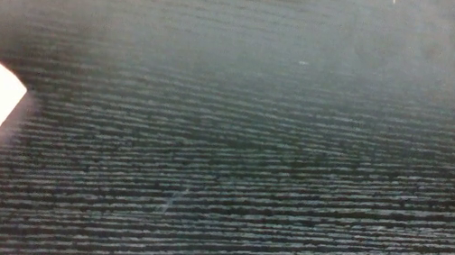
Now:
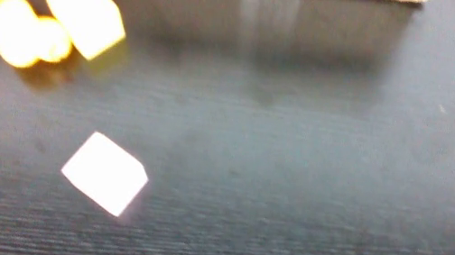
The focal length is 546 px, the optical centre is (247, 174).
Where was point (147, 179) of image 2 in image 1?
[27, 91]
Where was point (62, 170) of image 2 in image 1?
out of view
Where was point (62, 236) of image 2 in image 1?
out of view
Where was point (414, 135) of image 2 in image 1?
[360, 31]
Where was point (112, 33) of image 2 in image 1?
out of view
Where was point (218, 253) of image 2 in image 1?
[126, 182]
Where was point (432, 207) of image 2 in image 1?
[377, 118]
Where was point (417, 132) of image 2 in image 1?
[363, 27]
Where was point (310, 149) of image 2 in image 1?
[237, 49]
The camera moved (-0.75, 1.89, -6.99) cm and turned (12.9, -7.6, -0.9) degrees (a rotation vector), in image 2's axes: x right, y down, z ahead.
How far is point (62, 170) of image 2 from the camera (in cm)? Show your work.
Match in image 1: out of view, so can't triangulate
Depth ≈ 39.2 cm
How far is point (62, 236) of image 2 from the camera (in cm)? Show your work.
Match in image 1: out of view, so can't triangulate
Depth ≈ 37.6 cm
